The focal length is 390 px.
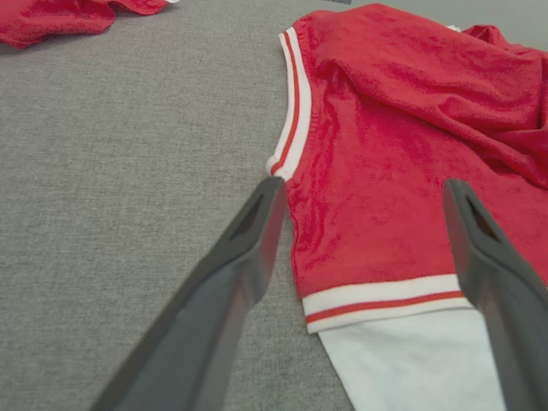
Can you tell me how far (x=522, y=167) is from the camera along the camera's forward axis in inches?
8.85

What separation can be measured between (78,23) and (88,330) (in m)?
0.21

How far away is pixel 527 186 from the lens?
226mm

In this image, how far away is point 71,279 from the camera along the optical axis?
0.595 feet

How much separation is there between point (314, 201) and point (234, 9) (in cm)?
23.6

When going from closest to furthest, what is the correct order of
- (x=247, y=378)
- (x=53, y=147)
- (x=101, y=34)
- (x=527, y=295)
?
1. (x=527, y=295)
2. (x=247, y=378)
3. (x=53, y=147)
4. (x=101, y=34)

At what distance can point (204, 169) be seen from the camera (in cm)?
22.0

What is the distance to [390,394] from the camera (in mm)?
161

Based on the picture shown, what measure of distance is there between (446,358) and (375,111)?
0.16m

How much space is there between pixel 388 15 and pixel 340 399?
25.5 cm

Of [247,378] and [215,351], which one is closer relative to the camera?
[215,351]

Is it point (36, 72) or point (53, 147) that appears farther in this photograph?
point (36, 72)

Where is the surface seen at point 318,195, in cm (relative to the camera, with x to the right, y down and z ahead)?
(2.4, -0.6, 20.9)

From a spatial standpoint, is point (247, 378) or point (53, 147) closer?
point (247, 378)

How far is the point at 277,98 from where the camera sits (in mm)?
263

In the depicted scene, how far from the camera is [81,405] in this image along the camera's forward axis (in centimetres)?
15.8

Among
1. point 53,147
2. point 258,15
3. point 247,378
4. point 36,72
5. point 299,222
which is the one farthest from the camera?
point 258,15

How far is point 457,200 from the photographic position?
3.49 inches

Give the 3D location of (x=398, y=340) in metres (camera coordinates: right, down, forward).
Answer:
(0.056, 0.061, 0.171)

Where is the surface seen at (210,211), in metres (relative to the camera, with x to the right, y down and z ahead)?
(-0.031, 0.002, 0.205)

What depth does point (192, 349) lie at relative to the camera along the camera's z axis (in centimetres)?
6.9

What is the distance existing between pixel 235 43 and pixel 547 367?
0.992 ft

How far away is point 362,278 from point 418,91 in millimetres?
139
